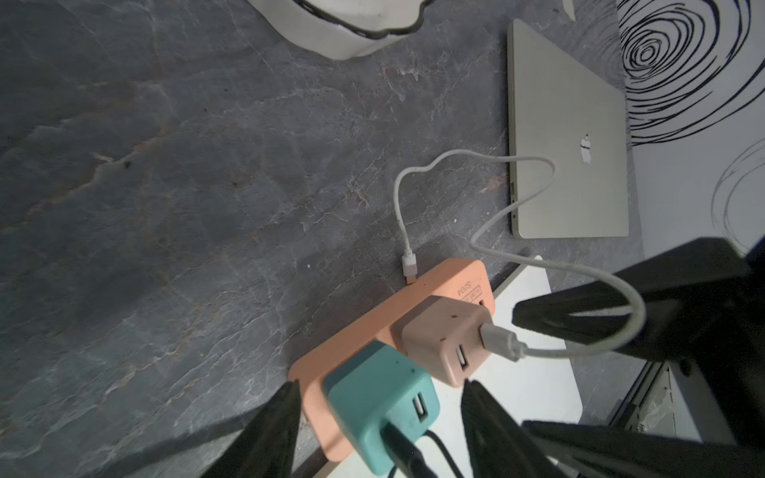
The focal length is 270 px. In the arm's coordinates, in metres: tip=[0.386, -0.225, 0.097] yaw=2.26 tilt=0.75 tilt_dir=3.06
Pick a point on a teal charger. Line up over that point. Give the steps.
Teal charger: at (373, 409)
Spot straight below the gripper: (304, 333)
Gap right in the picture ≈ 0.008 m
Gap up in the picture ≈ -0.014 m
Picture right, in the arm's axes = (cos(yaw), sin(yaw)) = (cos(2.26), sin(2.26)) = (-0.636, 0.772)
Picture up, in the arm's axes = (-sin(yaw), cos(yaw)) = (-0.772, -0.636)
Move = gap right × picture right + gap up × picture up = 0.008 × (-0.636, 0.772) + (-0.014) × (-0.772, -0.636) = (0.006, 0.015) m
Goal = tip + move = (0.386, -0.225) + (0.006, 0.015) = (0.392, -0.210) m
Length of the move = √(0.006² + 0.015²) = 0.016 m
Lined up before moving (within 0.02 m)? 0.016 < 0.02, so yes
